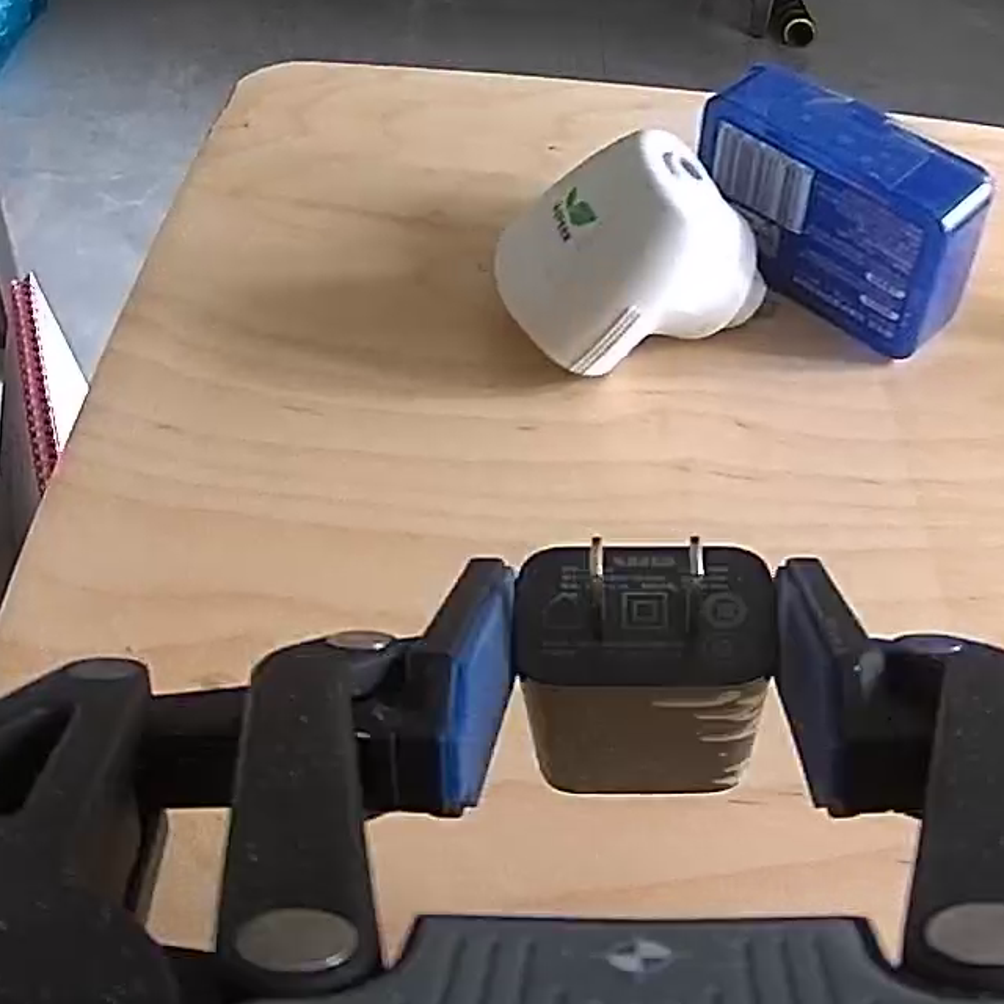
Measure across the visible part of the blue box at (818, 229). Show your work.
True span ≈ 6.4 cm
Opposite edges: (783, 295), (882, 112)
Span in the image = √((882 − 783)² + (295 − 112)²) = 208 px
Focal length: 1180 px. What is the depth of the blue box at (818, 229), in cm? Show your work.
Depth = focal length × true span ÷ span in the image = 1180 × 6.4 ÷ 208 = 36.3 cm
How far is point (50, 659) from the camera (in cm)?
22.9
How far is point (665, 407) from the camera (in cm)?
32.0
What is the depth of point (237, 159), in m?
0.386
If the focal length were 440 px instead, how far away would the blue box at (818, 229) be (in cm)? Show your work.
Depth = focal length × true span ÷ span in the image = 440 × 6.4 ÷ 208 = 13.5 cm
